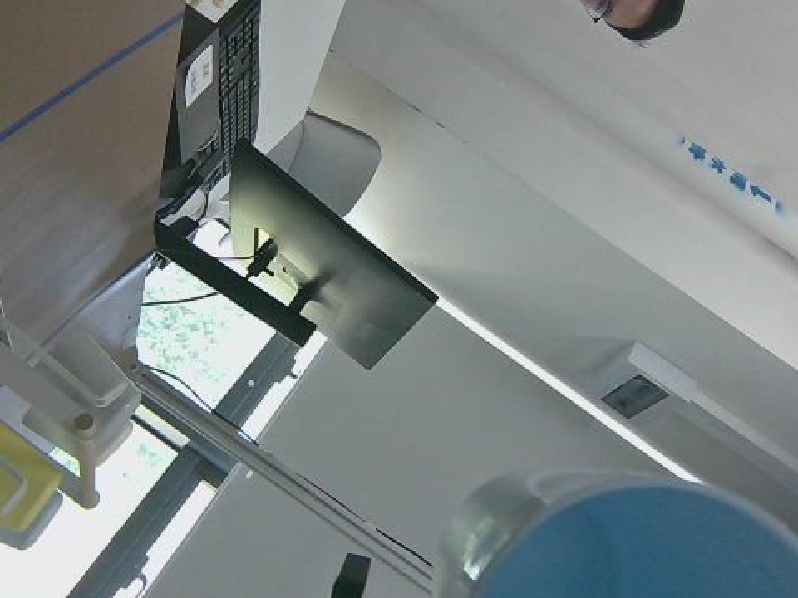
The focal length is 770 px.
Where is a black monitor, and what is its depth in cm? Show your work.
Position in the image: (313, 263)
Endpoints: (229, 193), (403, 334)
Apparent size = sqrt((403 - 229)**2 + (334 - 193)**2) = 224 px
Physical size ~ 31.7 cm
Depth = focal length * physical size / apparent size = 770 * 31.7 / 224 = 109.0 cm
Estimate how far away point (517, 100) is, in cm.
246.8
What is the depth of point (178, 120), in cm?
93.6
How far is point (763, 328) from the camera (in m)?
2.320
